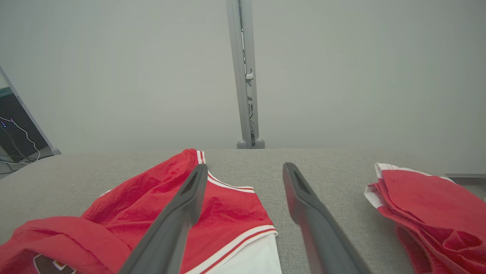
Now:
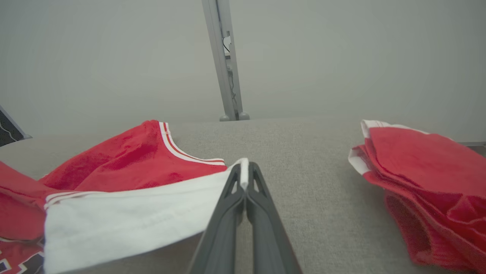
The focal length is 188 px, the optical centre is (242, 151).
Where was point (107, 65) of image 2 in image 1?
[139, 91]
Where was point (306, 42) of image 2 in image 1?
[320, 79]
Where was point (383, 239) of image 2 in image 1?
[394, 263]
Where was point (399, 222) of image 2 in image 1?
[407, 249]
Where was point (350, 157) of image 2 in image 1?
[366, 192]
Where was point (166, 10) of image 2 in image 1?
[198, 49]
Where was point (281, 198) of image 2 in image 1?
hidden
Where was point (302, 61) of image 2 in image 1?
[315, 95]
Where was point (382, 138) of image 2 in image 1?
[392, 179]
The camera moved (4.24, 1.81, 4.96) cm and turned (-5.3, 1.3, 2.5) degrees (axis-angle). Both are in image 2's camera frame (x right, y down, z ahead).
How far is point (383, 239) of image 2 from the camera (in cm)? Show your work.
Same point in image 1: (394, 263)
Lens distortion: too large to triangulate
Depth ≈ 16.2 cm
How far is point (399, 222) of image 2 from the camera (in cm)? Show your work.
Same point in image 1: (407, 249)
Lens distortion: too large to triangulate
Depth ≈ 16.6 cm
